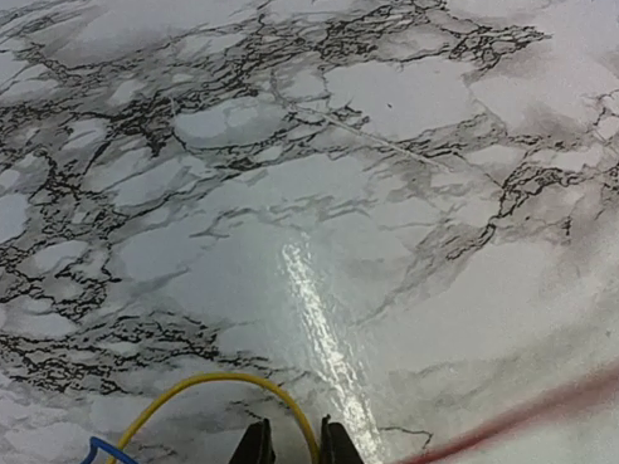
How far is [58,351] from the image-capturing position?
0.11 metres

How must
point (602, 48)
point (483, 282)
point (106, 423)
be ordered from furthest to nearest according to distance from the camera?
1. point (602, 48)
2. point (483, 282)
3. point (106, 423)

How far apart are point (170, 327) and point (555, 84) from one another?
0.590ft

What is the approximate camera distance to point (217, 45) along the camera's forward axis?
6.44 inches

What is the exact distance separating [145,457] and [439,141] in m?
0.14

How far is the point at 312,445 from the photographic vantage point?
3.86 inches

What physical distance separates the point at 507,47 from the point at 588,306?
12.2cm

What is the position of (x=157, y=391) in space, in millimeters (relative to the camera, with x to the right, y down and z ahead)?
(-40, 43, 103)

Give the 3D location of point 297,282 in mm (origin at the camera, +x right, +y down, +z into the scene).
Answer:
(-3, 14, 118)

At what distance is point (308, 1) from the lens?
18.0 centimetres

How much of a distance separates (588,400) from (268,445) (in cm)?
9.3

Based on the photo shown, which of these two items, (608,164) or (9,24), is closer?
(608,164)

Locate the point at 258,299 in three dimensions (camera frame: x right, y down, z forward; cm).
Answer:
(-1.4, 1.9, 11.5)

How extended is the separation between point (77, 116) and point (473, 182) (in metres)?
0.15

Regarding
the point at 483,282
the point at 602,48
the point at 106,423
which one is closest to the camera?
the point at 106,423

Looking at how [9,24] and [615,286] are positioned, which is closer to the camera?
[615,286]

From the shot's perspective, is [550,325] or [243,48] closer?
[550,325]

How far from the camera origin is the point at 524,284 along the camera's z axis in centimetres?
11.8

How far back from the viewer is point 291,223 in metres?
0.13

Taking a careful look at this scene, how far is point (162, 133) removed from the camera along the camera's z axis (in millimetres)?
142

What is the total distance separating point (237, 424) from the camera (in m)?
0.10

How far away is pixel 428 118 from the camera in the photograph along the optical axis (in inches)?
5.76

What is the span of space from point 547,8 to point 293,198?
0.623ft
